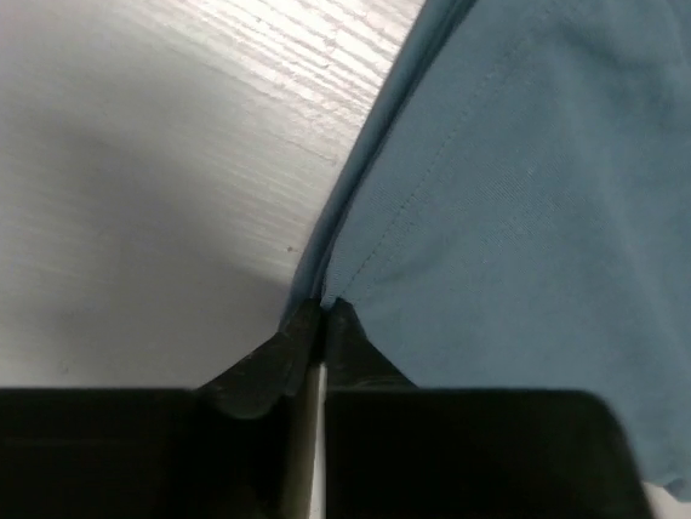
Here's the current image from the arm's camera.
From the viewpoint of this shot, is pixel (593, 91) under 0.06 m away?
Nope
Could you estimate how far pixel (491, 5) is from the camera? Answer in a sentence.
Measured from the camera, pixel (491, 5) is 0.132 m away.
Which of pixel (44, 81) and pixel (610, 338) is at the greater distance from the camera? Answer in a sentence.
Between pixel (44, 81) and pixel (610, 338), the greater distance from the camera belongs to pixel (610, 338).
Distance from pixel (353, 324) to pixel (44, 81)? Answer in a sentence.
Going straight from pixel (44, 81) to pixel (353, 324) covers 0.094 m.
Compute the depth difference, pixel (313, 340) minus pixel (652, 414). Answer in a sentence.
In this image, pixel (313, 340) is behind pixel (652, 414) by roughly 0.077 m.
What distance separates pixel (353, 324) from the camera? Answer in a sentence.
In this image, the depth of pixel (353, 324) is roughly 0.120 m.
Roughly how far is pixel (610, 338) from pixel (593, 91) in the actual scene? Answer in a sentence.
As the crow flies, pixel (610, 338) to pixel (593, 91) is 0.096 m.
